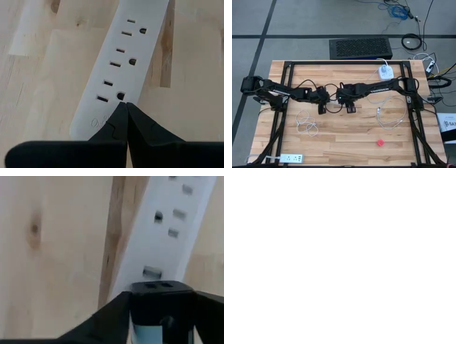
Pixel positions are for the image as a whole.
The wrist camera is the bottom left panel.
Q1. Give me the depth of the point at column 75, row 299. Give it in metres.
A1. 0.149 metres

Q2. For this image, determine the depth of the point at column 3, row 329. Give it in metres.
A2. 0.149 metres

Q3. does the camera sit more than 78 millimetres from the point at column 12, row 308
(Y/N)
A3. Y

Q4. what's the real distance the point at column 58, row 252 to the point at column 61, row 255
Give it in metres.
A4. 0.003 metres

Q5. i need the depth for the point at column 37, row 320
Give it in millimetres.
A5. 149 millimetres

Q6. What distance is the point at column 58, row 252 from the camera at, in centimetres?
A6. 14.8 centimetres

